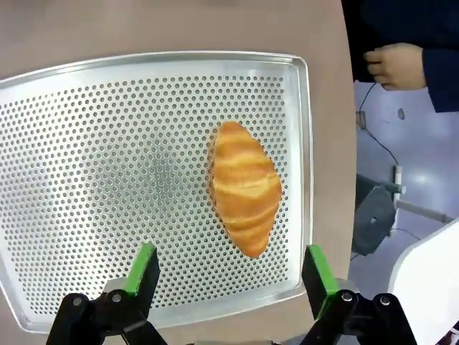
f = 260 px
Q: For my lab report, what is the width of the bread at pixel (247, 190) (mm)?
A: 67 mm
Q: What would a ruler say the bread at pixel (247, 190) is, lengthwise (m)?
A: 0.130 m
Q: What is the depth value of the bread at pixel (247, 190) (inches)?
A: 9.3 in
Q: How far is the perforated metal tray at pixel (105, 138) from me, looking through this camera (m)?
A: 0.238 m
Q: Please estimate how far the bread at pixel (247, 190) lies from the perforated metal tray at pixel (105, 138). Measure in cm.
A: 14.9 cm
